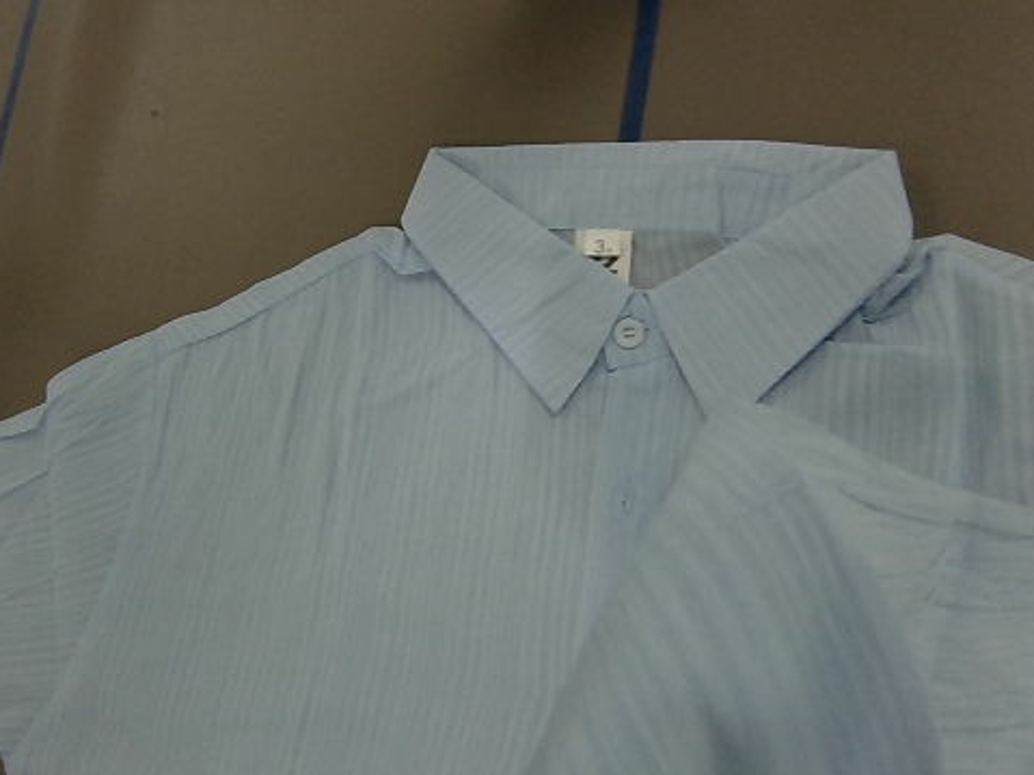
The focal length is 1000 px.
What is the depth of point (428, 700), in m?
0.409
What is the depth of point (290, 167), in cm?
51.2
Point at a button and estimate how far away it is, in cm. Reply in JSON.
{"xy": [629, 333], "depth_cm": 41.3}
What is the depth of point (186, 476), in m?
0.493
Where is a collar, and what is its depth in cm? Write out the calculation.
Pixel: (812, 219)
Opposite edges: (442, 279), (891, 272)
Apparent span = √((891 − 442)² + (279 − 272)²) = 449 px
Real span ≈ 18.5 cm
Depth = focal length × real span ÷ apparent span = 1000 × 18.5 ÷ 449 = 41.2 cm
